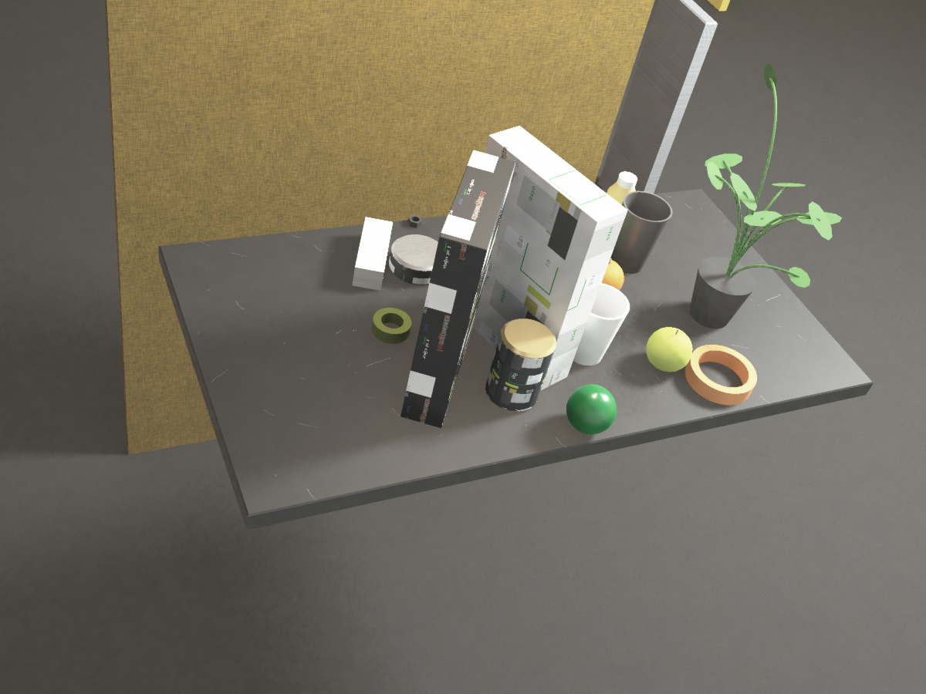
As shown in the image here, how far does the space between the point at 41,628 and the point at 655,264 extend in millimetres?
1308

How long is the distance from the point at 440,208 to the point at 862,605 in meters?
1.30

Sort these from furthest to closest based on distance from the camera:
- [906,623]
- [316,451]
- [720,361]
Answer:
[906,623], [720,361], [316,451]

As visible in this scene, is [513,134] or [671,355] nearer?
[513,134]

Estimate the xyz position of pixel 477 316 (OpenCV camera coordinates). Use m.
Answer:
(0.020, -0.044, 1.507)

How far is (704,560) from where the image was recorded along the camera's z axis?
7.775 feet

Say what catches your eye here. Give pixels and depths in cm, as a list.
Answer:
- box (456, 287): 121.1 cm

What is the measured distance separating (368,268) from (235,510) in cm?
91.5

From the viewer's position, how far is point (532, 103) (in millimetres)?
2037

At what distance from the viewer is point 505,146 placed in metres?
1.34

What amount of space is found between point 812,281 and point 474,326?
2.02m

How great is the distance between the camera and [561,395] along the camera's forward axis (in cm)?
145.8

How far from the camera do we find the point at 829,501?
2576 mm

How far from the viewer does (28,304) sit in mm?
2552

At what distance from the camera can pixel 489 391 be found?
141.6 cm

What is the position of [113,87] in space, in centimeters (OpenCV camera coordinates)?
(-55.7, -41.3, 167.1)

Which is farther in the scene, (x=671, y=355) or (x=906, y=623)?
(x=906, y=623)

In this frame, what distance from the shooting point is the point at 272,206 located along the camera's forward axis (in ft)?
6.44
